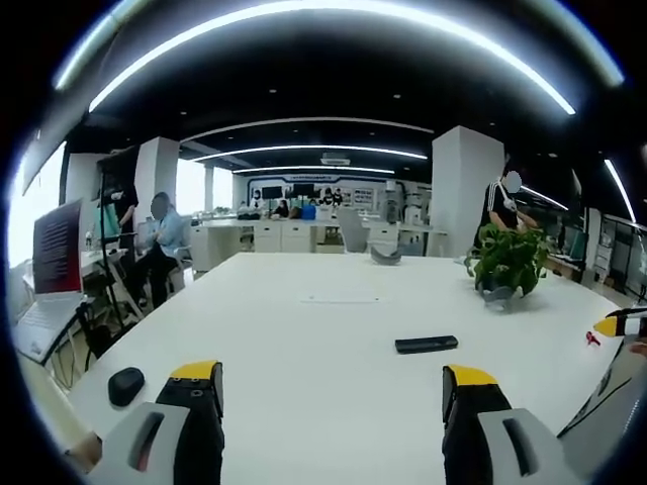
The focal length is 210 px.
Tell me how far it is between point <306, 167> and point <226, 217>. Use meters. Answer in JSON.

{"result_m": 2.47}

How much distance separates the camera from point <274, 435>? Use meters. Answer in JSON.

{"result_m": 0.21}

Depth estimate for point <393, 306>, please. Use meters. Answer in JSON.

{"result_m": 0.60}

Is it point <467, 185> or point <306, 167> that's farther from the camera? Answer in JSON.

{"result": "point <306, 167>"}

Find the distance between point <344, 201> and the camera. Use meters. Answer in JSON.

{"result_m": 5.15}

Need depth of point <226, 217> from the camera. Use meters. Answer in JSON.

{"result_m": 3.95}

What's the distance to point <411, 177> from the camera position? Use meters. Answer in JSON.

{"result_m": 5.11}

